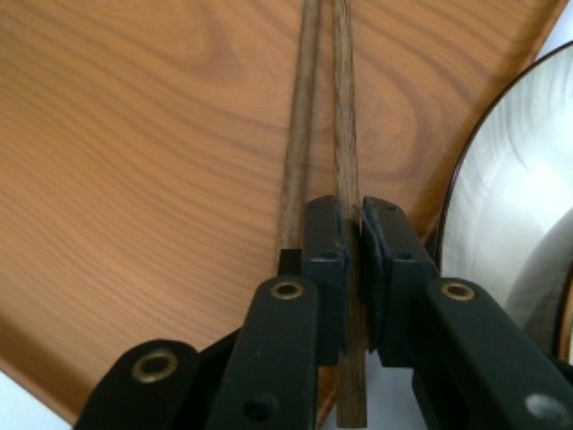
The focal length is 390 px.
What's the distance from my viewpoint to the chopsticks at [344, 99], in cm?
13.9
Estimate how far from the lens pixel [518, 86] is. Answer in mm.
114
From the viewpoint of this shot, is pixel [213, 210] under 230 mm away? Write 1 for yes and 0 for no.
1
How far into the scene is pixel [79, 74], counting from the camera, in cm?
15.3
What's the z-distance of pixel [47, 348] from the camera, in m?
0.130
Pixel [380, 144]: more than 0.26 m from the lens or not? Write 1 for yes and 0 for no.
0
